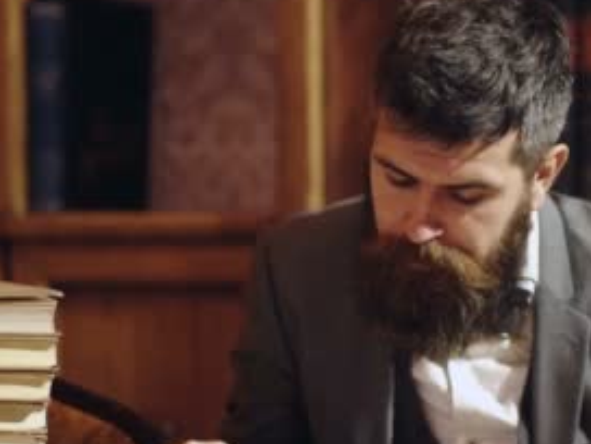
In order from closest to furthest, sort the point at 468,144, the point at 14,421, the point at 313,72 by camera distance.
the point at 14,421, the point at 468,144, the point at 313,72

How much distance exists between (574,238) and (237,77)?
3.60ft

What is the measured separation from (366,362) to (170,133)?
115 centimetres

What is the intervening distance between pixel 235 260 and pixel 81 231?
0.25 metres

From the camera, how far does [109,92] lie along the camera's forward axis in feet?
10.00

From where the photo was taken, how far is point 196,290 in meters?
2.93

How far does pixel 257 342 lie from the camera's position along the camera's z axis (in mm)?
2313

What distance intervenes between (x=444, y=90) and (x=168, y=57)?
4.14ft

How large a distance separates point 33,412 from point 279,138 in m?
1.20

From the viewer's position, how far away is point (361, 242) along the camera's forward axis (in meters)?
2.28

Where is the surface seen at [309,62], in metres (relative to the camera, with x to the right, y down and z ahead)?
(0.02, -0.24, 2.78)

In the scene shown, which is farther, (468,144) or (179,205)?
(179,205)

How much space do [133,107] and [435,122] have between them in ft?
3.64

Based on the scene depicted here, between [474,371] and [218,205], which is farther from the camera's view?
[218,205]

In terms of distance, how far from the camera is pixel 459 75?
206 centimetres

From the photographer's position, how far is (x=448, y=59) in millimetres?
2058

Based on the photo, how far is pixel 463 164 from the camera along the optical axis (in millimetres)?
2071

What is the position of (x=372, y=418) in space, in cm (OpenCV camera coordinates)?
(9, 23, 217)

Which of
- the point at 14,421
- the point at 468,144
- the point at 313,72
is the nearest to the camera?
the point at 14,421

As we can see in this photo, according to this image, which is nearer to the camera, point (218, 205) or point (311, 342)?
point (311, 342)

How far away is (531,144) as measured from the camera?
7.01 ft

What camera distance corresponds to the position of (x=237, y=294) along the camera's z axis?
2.91 metres

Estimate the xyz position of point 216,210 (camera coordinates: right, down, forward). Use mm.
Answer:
(-137, -21, 3201)
